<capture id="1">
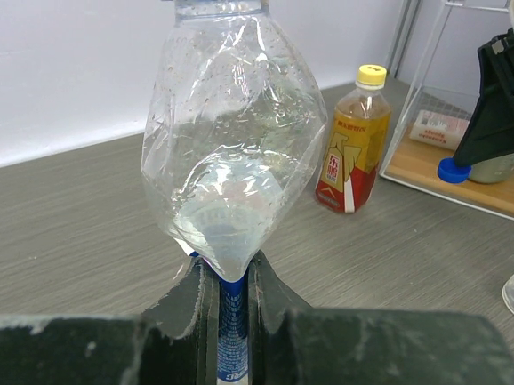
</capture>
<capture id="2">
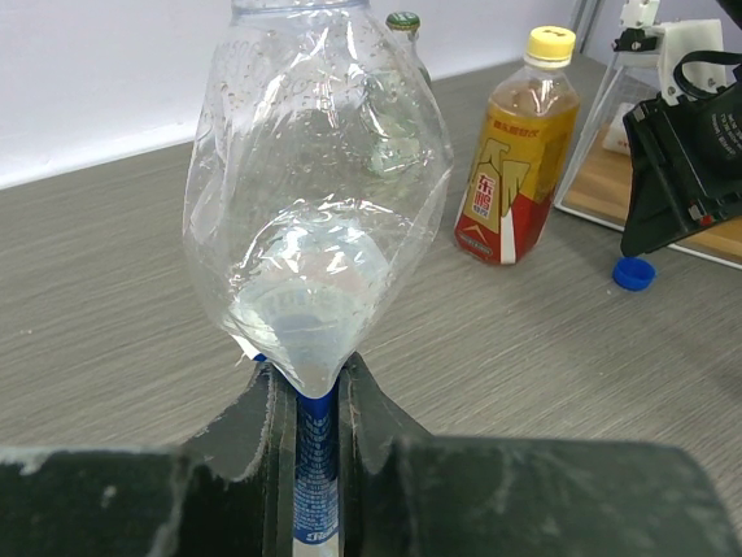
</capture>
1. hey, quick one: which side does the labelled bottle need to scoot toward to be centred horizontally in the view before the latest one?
left
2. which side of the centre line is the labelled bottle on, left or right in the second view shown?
right
